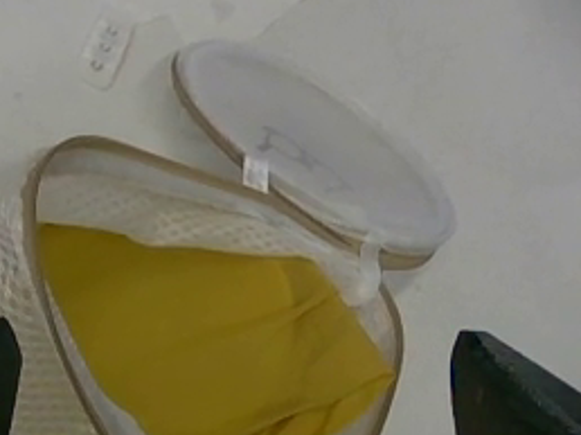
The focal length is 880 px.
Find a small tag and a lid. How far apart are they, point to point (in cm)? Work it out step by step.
Small tag: at (106, 41), depth ≈ 45.7 cm
Lid: at (302, 143), depth ≈ 47.3 cm
Offset across the image ≈ 11.4 cm
Depth offset = 47.3 − 45.7 = 1.6 cm
Straight-line distance = √(offset across the image² + depth offset²) = √(11.4² + 1.6²) = 11.5 cm
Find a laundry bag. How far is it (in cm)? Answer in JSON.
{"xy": [332, 206], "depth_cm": 37.9}
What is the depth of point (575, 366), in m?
0.532
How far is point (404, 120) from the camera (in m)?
0.536
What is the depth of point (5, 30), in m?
0.432
